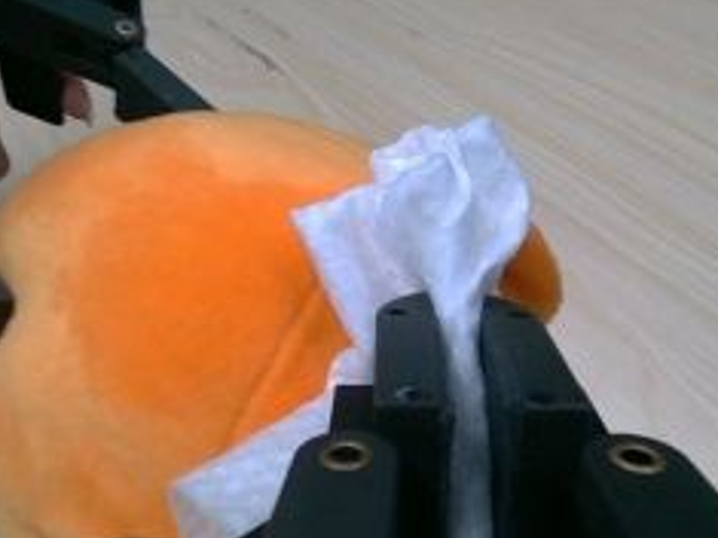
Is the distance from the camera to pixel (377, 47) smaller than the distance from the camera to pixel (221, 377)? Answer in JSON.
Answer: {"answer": false}
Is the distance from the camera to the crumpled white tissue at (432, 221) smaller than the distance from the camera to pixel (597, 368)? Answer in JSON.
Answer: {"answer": true}
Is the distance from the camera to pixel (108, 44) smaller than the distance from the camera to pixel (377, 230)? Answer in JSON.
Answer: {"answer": false}
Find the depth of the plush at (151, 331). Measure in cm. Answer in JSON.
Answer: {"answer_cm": 11.2}
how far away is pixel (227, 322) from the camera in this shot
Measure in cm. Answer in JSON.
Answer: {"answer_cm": 11.5}
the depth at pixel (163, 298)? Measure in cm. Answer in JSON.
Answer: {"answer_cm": 11.6}
